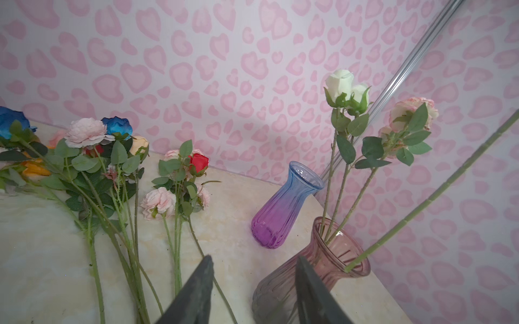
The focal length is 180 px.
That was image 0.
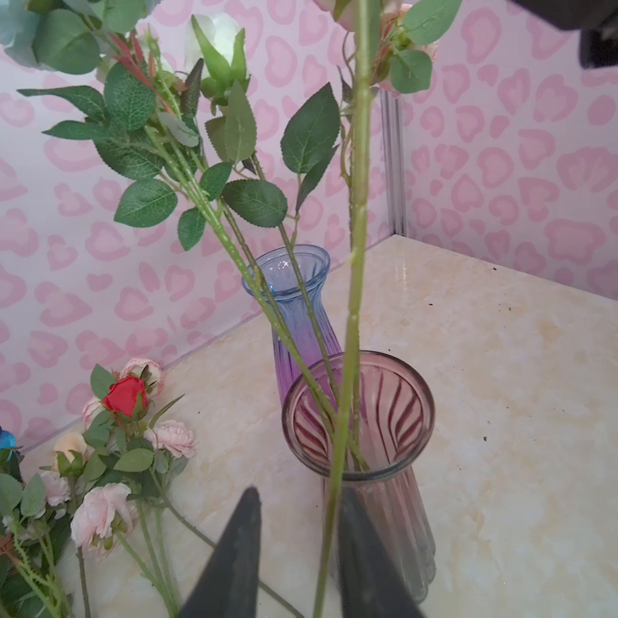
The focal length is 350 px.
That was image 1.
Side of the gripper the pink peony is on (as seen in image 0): left
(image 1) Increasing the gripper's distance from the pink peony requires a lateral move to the right.
